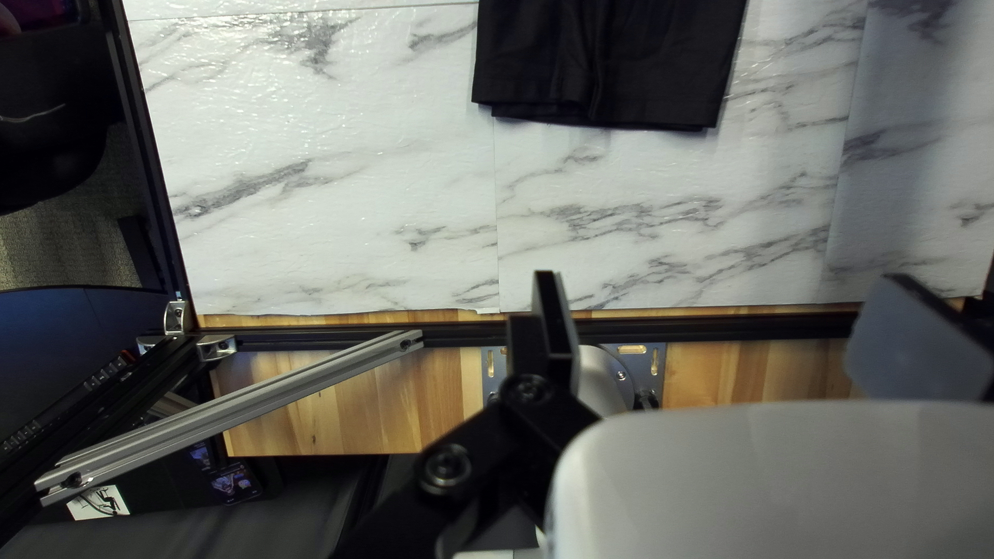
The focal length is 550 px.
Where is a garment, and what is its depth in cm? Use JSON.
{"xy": [591, 62], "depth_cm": 44.9}
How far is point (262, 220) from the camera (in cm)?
51.5
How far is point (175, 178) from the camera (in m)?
0.50
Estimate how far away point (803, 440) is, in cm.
7.4
